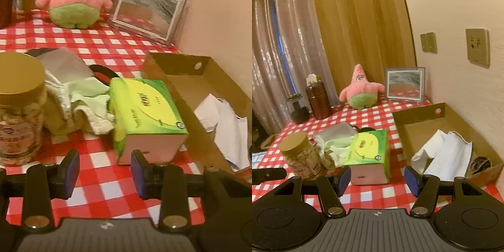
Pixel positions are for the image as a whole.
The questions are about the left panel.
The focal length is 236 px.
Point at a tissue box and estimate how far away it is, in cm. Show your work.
Location: (146, 115)
Edges: (114, 120), (182, 120)
Size in the image = 182 − 114 = 68 px
Actual size ≈ 10.5 cm
Depth = focal length × actual size ÷ size in the image = 236 × 10.5 ÷ 68 = 36.4 cm
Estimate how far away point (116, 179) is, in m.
0.342
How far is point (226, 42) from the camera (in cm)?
56.1
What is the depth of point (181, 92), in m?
0.556
